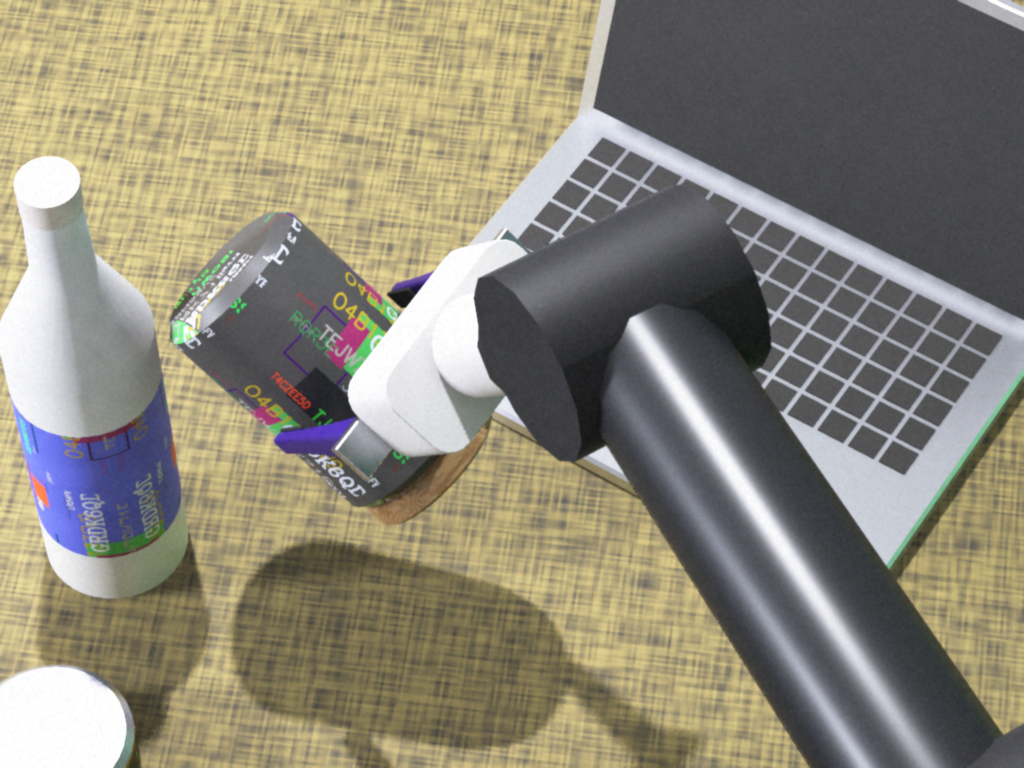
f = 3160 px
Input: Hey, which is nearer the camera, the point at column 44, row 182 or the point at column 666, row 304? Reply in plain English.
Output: The point at column 666, row 304, by the look of it.
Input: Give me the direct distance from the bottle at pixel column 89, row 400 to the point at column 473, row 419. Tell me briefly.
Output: Best guess: 0.23 meters.
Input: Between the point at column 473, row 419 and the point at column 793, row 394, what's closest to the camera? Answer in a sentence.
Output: The point at column 473, row 419 is closer to the camera.
